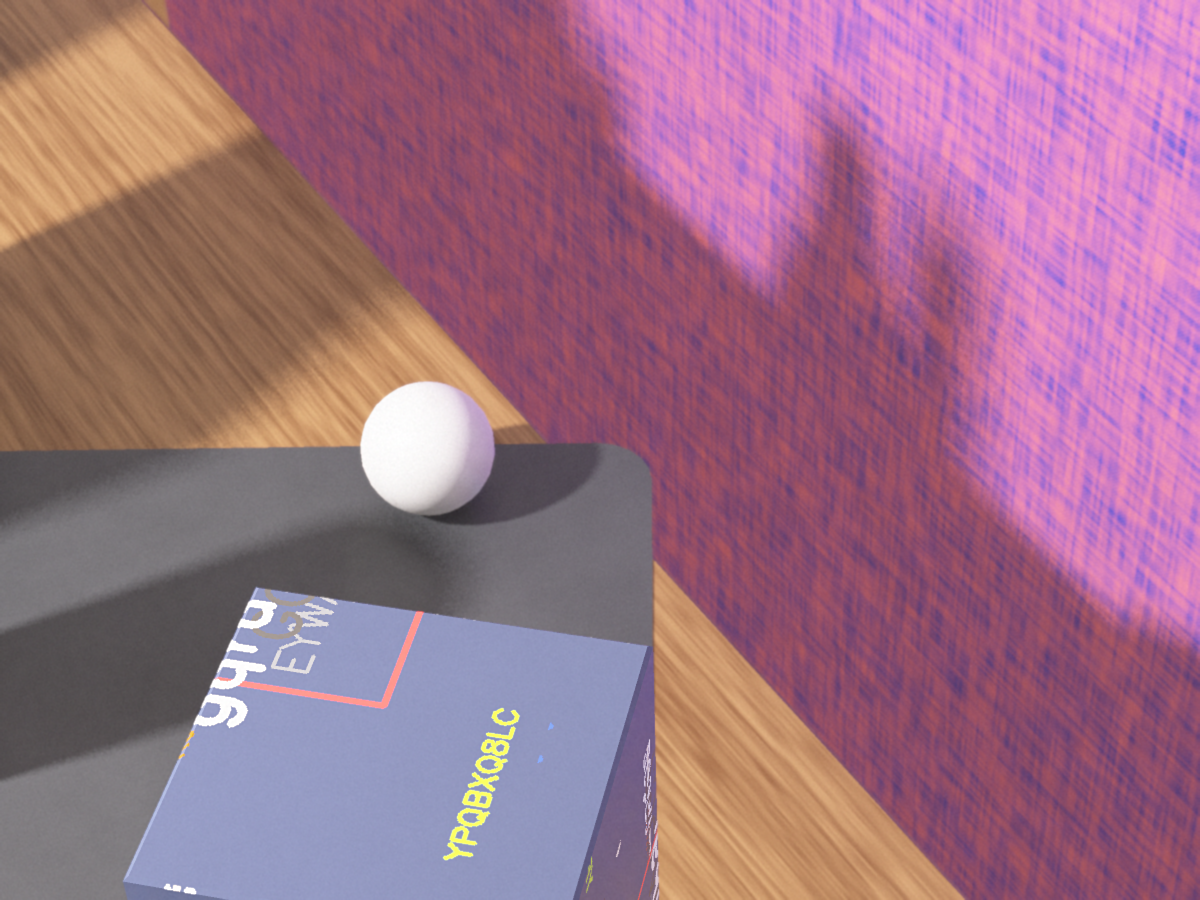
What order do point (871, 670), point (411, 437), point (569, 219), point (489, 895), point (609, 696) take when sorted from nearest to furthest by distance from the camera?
point (489, 895), point (609, 696), point (411, 437), point (871, 670), point (569, 219)

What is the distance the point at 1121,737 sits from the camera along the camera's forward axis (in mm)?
1074

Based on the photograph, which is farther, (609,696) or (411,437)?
(411,437)

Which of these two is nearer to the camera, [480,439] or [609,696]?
[609,696]

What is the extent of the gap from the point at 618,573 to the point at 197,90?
29.6 cm

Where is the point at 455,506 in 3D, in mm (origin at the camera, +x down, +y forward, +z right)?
(17, 776, -43)

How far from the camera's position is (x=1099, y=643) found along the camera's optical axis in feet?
3.477

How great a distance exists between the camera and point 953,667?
1179mm

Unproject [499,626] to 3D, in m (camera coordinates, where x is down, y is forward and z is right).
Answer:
(0.030, 0.445, -0.017)

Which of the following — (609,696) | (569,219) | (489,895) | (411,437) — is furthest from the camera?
(569,219)

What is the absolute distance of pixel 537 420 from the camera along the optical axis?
1509mm

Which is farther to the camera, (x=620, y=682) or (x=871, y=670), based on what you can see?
(x=871, y=670)

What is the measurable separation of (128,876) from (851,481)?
2.662 feet

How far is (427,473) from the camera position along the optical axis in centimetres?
76.2

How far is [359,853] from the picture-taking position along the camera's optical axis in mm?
410

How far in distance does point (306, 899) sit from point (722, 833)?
1.001 feet

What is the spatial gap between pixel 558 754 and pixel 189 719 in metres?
0.328

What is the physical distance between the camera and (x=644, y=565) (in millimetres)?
770

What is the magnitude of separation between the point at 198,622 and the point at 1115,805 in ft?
1.601

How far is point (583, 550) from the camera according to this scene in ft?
2.545

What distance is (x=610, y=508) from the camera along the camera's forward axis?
31.04 inches

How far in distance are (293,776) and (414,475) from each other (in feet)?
1.130

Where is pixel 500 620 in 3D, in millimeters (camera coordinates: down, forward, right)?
(49, 756, -29)
